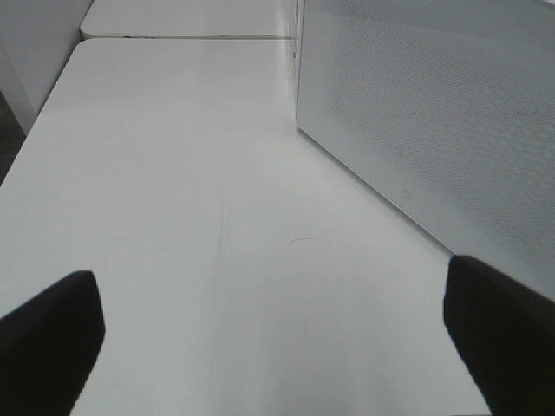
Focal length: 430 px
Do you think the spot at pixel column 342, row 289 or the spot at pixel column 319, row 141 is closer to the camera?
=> the spot at pixel column 342, row 289
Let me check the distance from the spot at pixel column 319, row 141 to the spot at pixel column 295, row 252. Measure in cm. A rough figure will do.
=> 16 centimeters
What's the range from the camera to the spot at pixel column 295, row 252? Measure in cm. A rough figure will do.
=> 43 centimeters
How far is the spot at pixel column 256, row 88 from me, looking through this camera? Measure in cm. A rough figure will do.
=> 62 centimeters
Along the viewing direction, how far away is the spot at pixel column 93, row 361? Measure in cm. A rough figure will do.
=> 12 centimeters
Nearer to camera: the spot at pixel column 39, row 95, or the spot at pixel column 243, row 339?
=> the spot at pixel column 243, row 339
